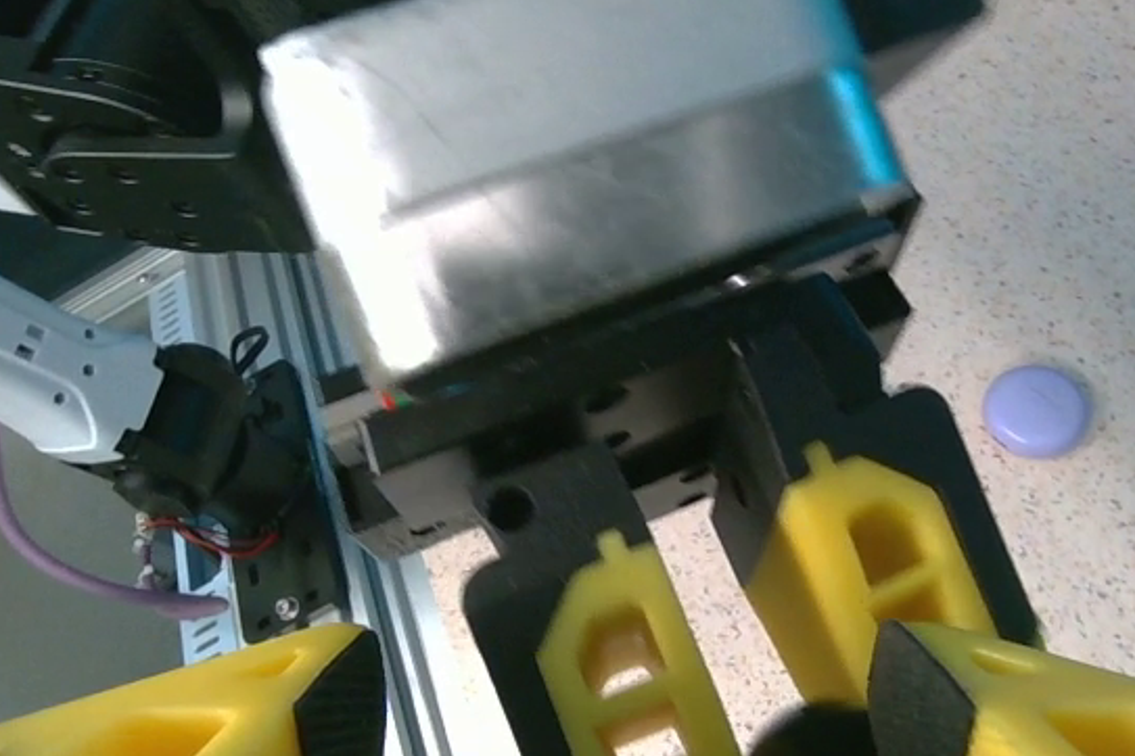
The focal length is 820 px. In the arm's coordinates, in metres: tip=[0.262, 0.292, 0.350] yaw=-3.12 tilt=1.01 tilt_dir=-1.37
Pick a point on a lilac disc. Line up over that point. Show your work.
Lilac disc: pixel (1037, 408)
Spot straight below the gripper: (652, 678)
Error right in the image ≈ 0.124 m
Error up in the image ≈ 0.166 m
Image right, in the arm's axes = (cos(yaw), sin(yaw)) = (cos(-3.12), sin(-3.12)) = (-1.000, -0.022)
Image up, in the arm's axes = (-sin(yaw), cos(yaw)) = (0.022, -1.000)
Move = error right × image right + error up × image up = 0.124 × (-1.000, -0.022) + 0.166 × (0.022, -1.000) = (-0.120, -0.169) m
Goal = tip + move = (0.262, 0.292) + (-0.120, -0.169) = (0.142, 0.123) m
Distance to move = √((-0.120)² + (-0.169)²) = 0.207 m
Lined up before the move (within 0.02 m)? 0.207 ≥ 0.02, so no
